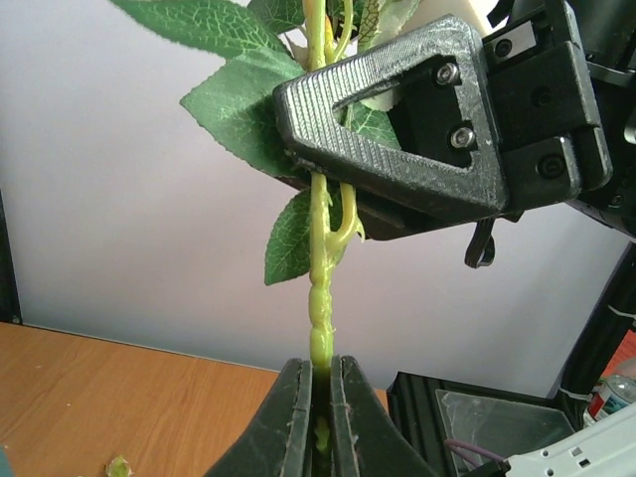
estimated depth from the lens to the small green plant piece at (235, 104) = 9.3 centimetres
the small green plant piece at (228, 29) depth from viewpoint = 10.1 centimetres
